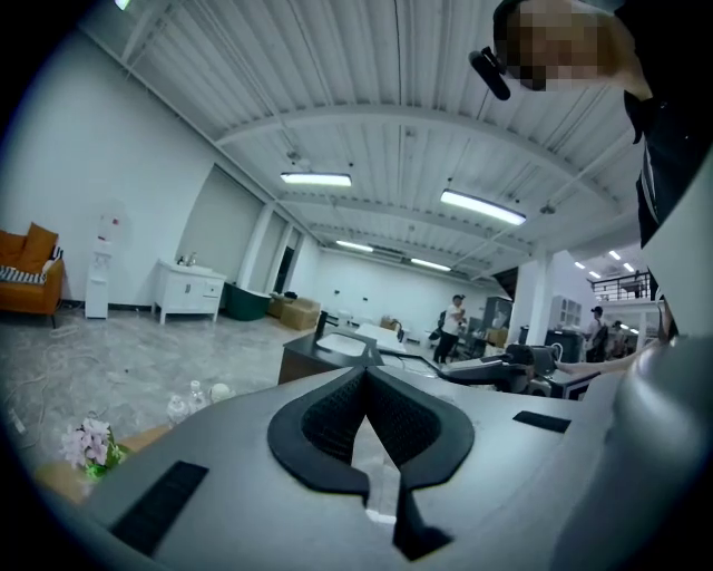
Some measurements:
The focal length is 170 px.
range to the spot at pixel 347,155 (meters):
2.0
Euclidean distance the spot at pixel 390,245 to the spot at pixel 350,214 (meters):
1.5
the spot at pixel 325,229 vs the spot at pixel 350,214 closest:
spot at pixel 350,214
spatial distance the spot at pixel 408,148 to the spot at pixel 325,229 (meters):
3.8
distance camera to the spot at pixel 273,281 (meters):
4.4
the spot at pixel 459,173 depth (meters):
1.7
nearer the camera, the spot at pixel 408,148 or the spot at pixel 390,245:
spot at pixel 408,148
